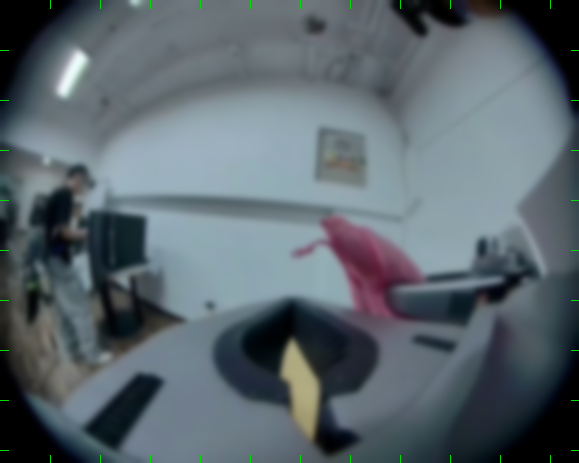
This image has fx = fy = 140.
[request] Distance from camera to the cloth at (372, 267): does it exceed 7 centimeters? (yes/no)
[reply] yes
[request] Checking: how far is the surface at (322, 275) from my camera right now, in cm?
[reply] 118.6 centimeters
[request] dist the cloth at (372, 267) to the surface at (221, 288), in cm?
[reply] 143.0 centimeters
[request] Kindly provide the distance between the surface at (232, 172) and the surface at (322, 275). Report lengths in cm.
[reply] 122.5 centimeters
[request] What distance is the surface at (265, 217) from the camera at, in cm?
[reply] 123.0 centimeters
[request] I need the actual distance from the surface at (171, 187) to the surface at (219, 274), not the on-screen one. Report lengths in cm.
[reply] 102.7 centimeters
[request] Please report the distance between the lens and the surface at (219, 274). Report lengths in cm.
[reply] 120.7 centimeters
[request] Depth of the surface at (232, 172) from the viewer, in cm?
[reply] 109.8 centimeters
